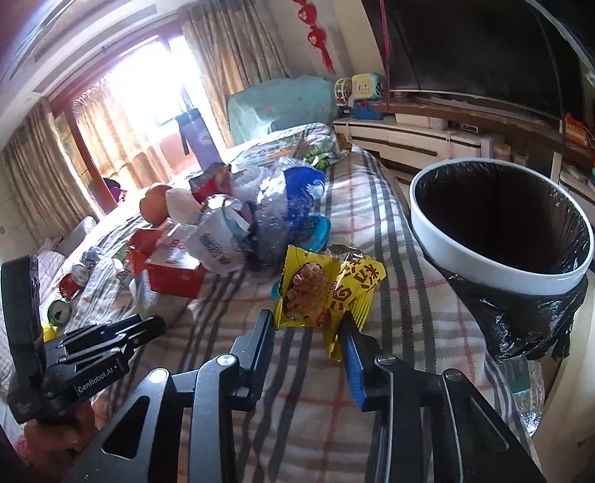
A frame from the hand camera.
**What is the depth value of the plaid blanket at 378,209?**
From the lens, the plaid blanket at 378,209 is about 8.0 inches away.

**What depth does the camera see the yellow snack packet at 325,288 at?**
The camera is separated from the yellow snack packet at 325,288 by 4.4 inches.

